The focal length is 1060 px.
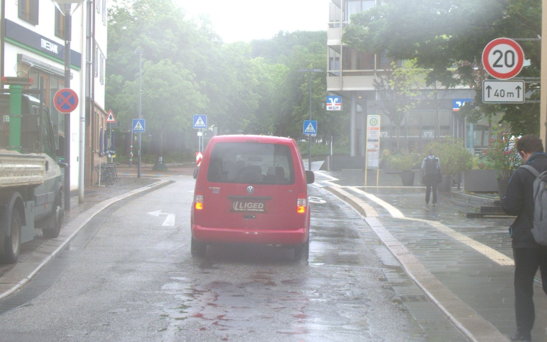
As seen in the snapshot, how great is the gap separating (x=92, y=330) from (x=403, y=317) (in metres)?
3.16

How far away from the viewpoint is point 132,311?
10.3 m

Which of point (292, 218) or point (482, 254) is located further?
point (482, 254)

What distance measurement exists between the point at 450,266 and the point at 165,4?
2556 inches

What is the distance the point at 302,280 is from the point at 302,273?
39 centimetres

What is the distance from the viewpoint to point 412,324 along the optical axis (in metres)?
9.98

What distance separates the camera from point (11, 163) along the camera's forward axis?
12.5 metres

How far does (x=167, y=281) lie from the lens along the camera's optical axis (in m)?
12.6

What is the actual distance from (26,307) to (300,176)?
202 inches

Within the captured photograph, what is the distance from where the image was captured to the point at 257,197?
1440 cm

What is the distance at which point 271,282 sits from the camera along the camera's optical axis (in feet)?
46.6

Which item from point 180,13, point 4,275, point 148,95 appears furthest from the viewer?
point 180,13

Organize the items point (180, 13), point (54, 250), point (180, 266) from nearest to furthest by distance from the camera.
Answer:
point (180, 266), point (54, 250), point (180, 13)

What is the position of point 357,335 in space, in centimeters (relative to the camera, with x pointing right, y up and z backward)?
(73, -142, -919)

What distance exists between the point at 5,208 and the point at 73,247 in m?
3.23

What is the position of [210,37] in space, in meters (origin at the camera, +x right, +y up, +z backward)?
(-4.46, 9.32, -74.26)

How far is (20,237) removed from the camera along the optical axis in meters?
13.8

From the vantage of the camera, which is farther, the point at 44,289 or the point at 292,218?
the point at 292,218

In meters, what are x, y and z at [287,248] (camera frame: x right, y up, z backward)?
(0.19, -1.07, -14.61)

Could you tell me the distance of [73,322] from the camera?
9.48 metres

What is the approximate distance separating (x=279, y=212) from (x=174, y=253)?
5.47ft

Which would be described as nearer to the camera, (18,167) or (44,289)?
(44,289)

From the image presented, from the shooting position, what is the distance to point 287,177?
14.5m
